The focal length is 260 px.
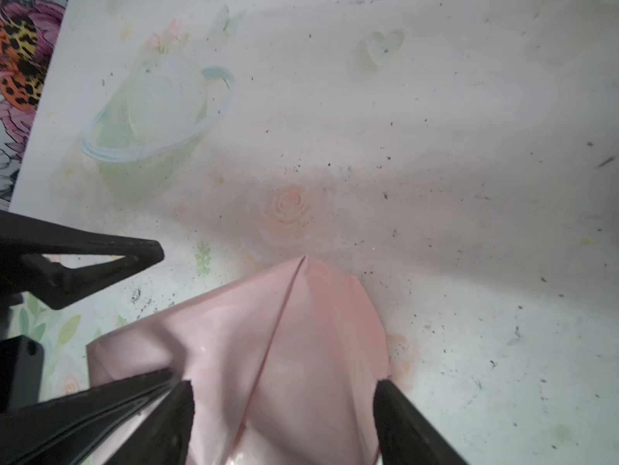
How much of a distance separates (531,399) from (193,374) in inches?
8.40

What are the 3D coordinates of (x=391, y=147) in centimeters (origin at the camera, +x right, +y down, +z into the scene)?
(6.9, -6.7, 23.6)

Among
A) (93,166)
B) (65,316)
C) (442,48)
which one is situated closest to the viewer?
(442,48)

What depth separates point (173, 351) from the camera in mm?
109

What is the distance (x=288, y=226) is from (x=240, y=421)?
171 mm

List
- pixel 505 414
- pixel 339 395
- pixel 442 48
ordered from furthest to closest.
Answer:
pixel 442 48 > pixel 505 414 > pixel 339 395

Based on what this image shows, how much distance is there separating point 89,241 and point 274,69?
0.247m

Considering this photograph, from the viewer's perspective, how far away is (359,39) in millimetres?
263

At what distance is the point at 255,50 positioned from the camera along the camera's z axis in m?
0.300

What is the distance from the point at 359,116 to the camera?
0.818 feet

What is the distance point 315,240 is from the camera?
241 mm

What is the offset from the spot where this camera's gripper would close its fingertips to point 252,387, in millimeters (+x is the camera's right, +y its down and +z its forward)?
(-12, 2, 6)

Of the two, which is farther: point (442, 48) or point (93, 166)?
point (93, 166)

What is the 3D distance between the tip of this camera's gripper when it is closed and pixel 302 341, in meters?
0.019

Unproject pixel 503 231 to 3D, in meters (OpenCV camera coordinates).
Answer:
(0.137, 0.000, 0.202)

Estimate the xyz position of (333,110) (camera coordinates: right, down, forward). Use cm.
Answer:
(2.1, -10.8, 25.8)

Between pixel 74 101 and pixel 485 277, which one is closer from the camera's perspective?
pixel 485 277

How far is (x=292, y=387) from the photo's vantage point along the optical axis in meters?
0.097

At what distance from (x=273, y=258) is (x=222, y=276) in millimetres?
61

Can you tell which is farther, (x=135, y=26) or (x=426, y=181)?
(x=135, y=26)

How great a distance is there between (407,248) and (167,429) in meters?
0.195

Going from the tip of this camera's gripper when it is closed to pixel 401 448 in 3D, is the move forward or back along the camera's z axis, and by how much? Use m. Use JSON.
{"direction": "back", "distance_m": 0.019}

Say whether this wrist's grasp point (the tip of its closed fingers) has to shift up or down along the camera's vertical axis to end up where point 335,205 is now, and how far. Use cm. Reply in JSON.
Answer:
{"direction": "up", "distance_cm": 7.7}

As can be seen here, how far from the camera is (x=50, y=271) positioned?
0.130 metres

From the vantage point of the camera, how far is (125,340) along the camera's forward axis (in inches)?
4.59

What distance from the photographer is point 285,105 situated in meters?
0.275

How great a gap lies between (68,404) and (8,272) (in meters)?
0.081
